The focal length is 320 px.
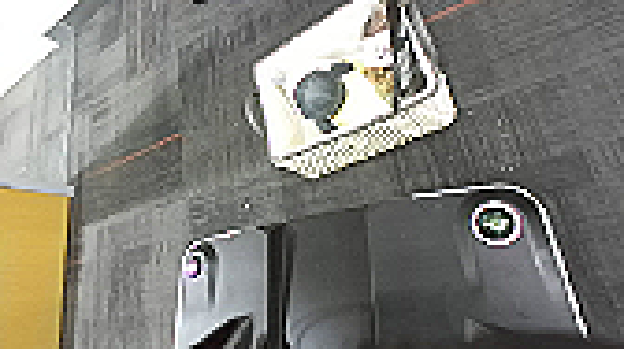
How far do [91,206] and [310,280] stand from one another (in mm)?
1268

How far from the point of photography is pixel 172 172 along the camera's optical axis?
117.6 centimetres

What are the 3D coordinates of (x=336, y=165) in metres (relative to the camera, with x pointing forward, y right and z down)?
(0.805, 0.082, -0.030)

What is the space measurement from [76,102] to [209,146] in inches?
41.57

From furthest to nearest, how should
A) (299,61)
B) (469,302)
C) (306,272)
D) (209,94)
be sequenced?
(209,94) → (299,61) → (306,272) → (469,302)

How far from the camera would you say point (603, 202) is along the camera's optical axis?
1.869 ft

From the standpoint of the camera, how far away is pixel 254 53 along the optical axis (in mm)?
1073

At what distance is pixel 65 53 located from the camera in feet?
5.962

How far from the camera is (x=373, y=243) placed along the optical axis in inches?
19.42

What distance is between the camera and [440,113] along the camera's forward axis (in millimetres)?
654

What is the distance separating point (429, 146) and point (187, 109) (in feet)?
2.844

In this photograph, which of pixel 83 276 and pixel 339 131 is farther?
pixel 83 276

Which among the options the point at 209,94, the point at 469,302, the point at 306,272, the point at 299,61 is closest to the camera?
the point at 469,302

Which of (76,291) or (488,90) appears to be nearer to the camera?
(488,90)

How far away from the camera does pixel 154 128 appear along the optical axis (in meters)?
1.279

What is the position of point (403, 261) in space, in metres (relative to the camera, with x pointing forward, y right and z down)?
(0.464, 0.143, 0.121)

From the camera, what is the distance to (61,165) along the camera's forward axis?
63.37 inches

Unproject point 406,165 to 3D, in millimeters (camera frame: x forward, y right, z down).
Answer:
(756, 241, -29)

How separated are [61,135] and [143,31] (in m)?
0.717

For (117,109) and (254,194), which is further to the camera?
(117,109)

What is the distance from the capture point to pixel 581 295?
565 millimetres

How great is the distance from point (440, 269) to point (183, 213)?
2.940 ft

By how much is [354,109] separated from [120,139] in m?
1.125
